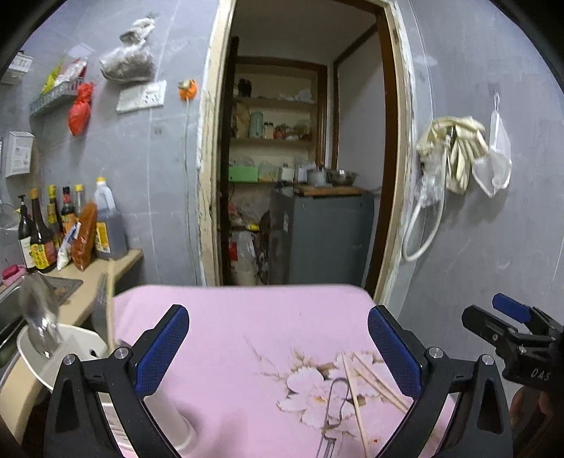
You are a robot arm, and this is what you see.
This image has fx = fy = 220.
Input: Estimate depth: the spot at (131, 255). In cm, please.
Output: 57.7 cm or so.
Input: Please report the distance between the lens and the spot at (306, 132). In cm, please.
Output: 181.8 cm.
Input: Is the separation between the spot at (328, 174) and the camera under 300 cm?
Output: Yep.
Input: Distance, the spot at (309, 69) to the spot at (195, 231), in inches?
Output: 73.9 in or so.
